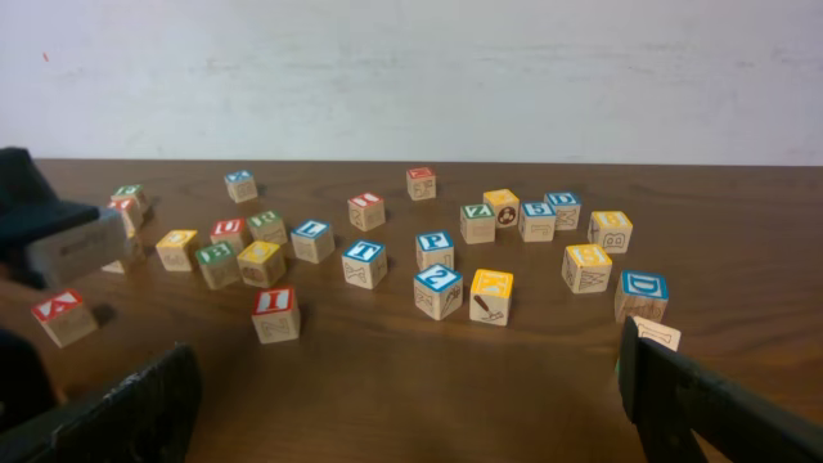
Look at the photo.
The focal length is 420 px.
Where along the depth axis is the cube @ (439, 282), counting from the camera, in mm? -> 334 mm
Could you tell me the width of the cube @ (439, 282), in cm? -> 3.9 cm
